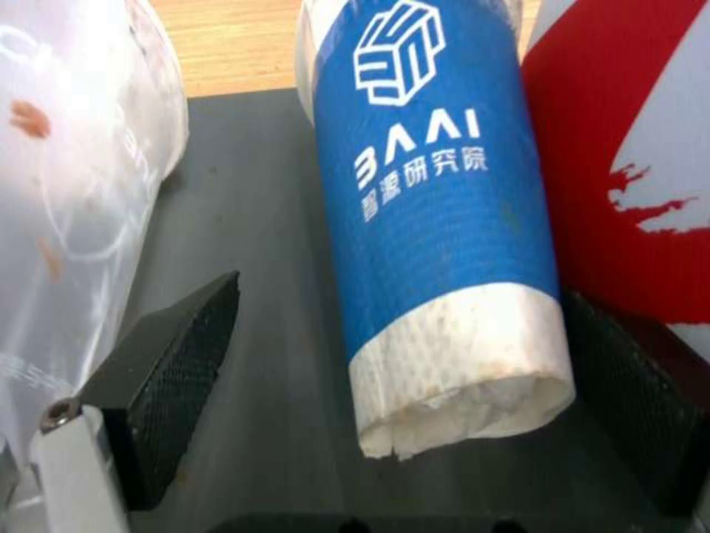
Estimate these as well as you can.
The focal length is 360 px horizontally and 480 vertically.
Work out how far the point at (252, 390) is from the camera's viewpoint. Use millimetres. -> 117 millimetres.
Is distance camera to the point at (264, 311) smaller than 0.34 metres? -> Yes.
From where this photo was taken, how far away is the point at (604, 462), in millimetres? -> 109 millimetres.
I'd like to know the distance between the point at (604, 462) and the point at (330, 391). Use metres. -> 0.086 metres.
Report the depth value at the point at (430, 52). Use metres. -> 0.095 metres.
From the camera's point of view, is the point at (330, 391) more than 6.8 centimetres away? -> Yes.
